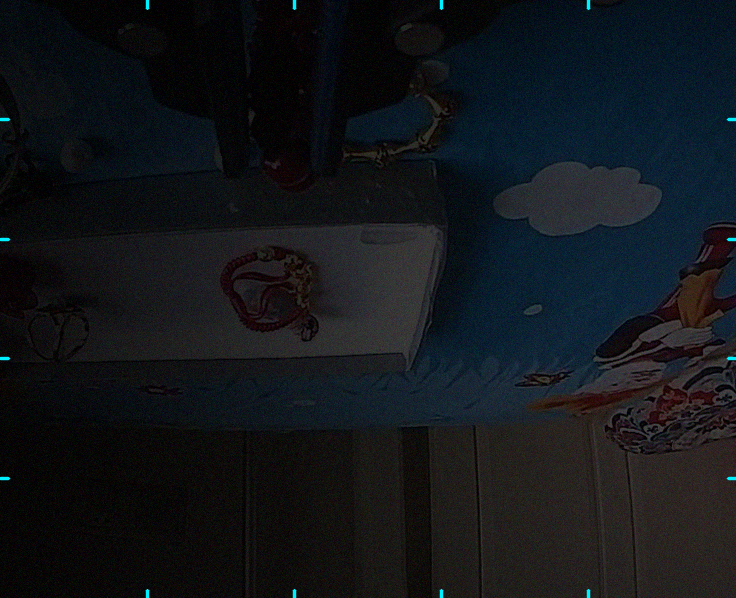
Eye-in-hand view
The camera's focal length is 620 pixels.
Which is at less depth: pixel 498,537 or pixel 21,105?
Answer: Pixel 21,105.
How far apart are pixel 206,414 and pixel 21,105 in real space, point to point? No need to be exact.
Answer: 41 cm.
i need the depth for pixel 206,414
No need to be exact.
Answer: 57 cm.
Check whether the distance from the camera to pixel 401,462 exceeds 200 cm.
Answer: No.
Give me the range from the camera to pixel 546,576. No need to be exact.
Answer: 93 cm.
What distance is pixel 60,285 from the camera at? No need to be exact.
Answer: 33 cm.
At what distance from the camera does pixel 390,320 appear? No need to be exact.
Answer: 37 cm.
